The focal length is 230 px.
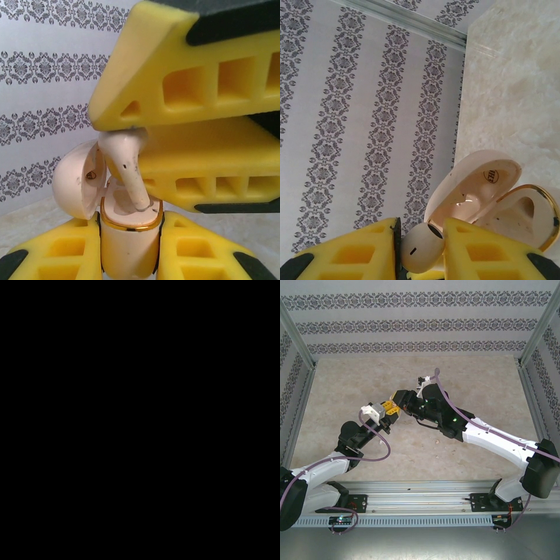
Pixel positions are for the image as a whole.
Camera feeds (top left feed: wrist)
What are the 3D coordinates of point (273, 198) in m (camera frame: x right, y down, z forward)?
(0.046, 0.020, 0.080)

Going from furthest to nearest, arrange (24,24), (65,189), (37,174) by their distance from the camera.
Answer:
1. (37,174)
2. (24,24)
3. (65,189)

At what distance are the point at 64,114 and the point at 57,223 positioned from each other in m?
0.279

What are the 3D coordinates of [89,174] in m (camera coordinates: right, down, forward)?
(-0.019, 0.013, 0.086)

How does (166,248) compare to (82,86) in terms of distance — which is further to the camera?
(82,86)

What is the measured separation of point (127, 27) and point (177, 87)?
25 millimetres

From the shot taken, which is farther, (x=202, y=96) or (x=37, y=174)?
(x=37, y=174)

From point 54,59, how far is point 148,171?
22.77 inches

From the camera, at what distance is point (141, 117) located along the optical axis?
6.2cm

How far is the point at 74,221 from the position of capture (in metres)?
0.084

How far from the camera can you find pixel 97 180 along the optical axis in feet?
0.298

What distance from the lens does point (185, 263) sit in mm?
64

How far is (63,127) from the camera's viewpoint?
619 mm

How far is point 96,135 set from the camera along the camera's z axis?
707 millimetres

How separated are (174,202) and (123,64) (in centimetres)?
5.1

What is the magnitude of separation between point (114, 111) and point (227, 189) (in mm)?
49

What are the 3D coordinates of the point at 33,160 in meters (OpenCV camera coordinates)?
(-0.271, 0.050, 0.570)

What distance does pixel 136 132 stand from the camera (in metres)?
0.069

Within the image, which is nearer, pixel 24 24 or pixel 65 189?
pixel 65 189

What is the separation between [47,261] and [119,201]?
0.031 metres

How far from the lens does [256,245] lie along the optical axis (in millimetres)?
445

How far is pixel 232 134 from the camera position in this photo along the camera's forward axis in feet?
0.270

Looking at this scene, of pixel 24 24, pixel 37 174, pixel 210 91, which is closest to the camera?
pixel 210 91
